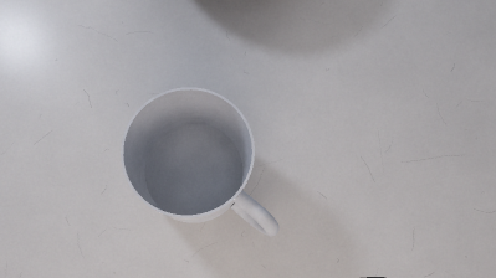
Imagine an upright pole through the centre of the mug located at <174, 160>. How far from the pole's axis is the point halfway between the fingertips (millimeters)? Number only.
83
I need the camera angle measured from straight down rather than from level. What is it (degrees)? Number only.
14
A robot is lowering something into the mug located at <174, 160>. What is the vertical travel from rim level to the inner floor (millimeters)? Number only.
75
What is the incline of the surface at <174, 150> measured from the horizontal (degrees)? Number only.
0
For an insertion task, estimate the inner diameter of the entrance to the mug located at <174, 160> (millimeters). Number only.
80
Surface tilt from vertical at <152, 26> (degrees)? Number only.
90
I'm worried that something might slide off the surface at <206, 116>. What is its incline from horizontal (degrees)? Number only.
88
